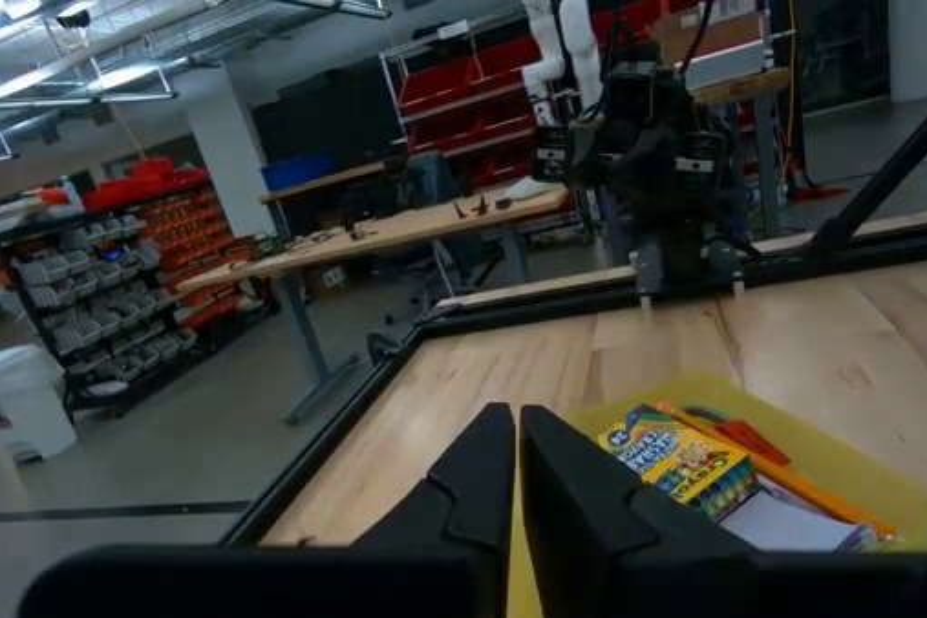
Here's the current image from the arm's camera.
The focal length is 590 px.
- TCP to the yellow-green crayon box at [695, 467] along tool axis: 22 centimetres
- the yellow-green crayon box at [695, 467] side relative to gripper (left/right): right
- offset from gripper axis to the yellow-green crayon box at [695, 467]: 13 centimetres right, 14 centimetres down
